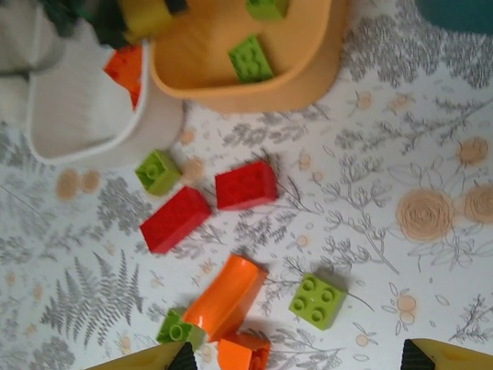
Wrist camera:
[request] For a vector drawn from the green lego at (317, 300) to the red lego at (186, 210) in image coordinates, does its horizontal component point right or left?
[reply] Left
[request] Scanning the photo from top to bottom, which of the green lego at (317, 300) or the red lego at (186, 210) would you reach first?
[reply] The red lego
[request] Sweeping a ruler's edge bottom-to-top across the picture, which object does it meet first, the green lego at (317, 300) or the red lego at (186, 210)?
[reply] The green lego
